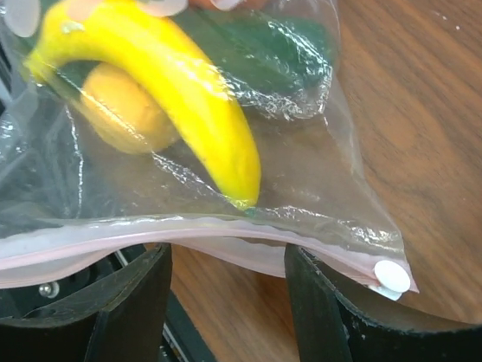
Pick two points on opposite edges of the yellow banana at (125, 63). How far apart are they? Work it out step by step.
Physical size ≈ 13.0 cm
Edge pixels: (45, 13), (255, 146)
Apparent size = sqrt((255 - 45)^2 + (146 - 13)^2) = 249 px
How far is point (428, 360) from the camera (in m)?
0.05
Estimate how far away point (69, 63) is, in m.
0.19
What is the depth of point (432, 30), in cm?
19.9
